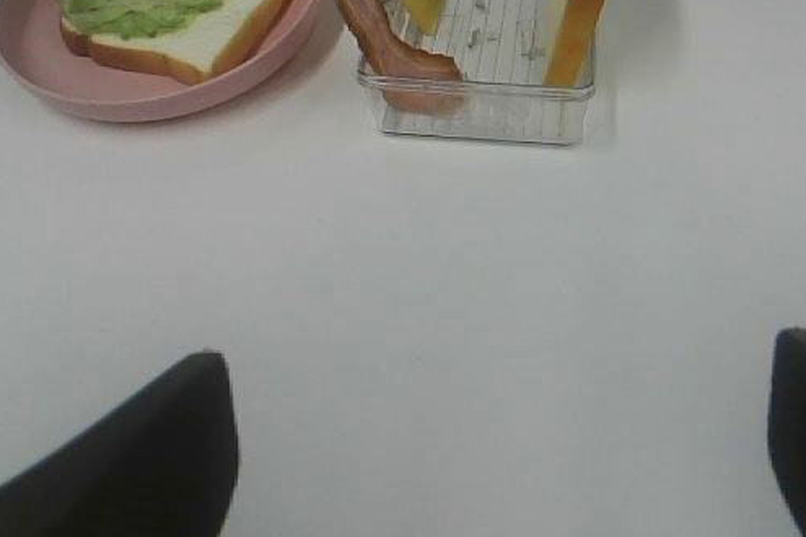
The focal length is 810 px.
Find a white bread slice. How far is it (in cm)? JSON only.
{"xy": [217, 43], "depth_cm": 50.3}
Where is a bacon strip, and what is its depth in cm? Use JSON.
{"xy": [389, 56], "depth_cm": 45.9}
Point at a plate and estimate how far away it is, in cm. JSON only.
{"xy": [72, 83], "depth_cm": 51.1}
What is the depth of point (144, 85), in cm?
51.0
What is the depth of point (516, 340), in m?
0.397
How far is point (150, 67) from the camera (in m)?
0.511
